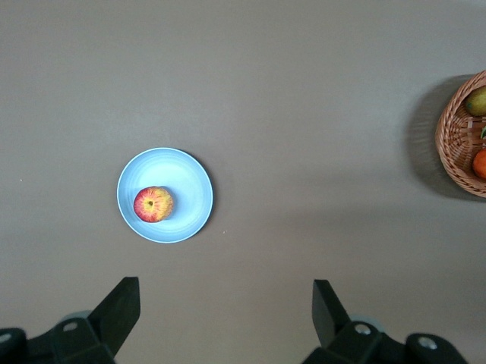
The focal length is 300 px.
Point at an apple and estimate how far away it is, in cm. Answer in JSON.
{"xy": [154, 202], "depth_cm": 56.9}
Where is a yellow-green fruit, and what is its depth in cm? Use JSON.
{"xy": [471, 105], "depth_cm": 54.1}
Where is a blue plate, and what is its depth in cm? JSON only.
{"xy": [169, 168], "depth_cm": 61.5}
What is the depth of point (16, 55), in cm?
59.9
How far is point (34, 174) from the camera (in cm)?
62.9
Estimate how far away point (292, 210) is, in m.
0.623
